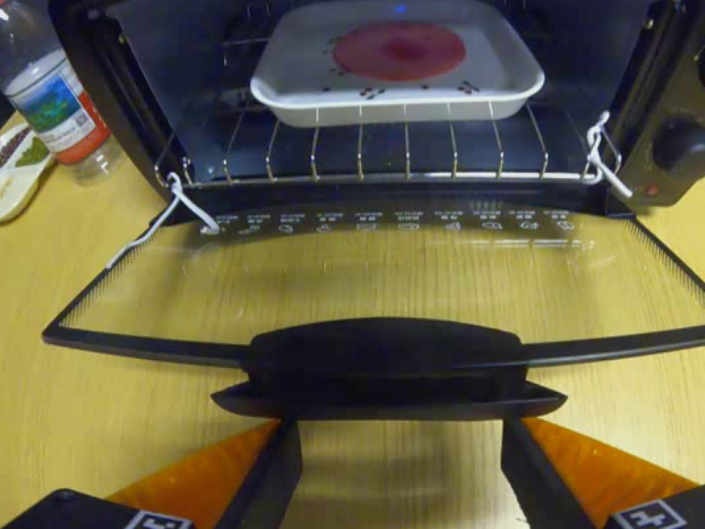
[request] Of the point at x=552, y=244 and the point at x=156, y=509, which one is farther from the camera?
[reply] the point at x=552, y=244
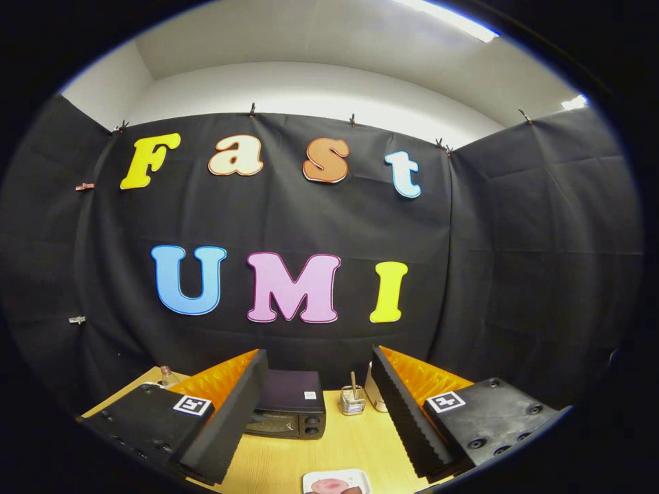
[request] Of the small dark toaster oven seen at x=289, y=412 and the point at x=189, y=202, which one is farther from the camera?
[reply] the point at x=189, y=202
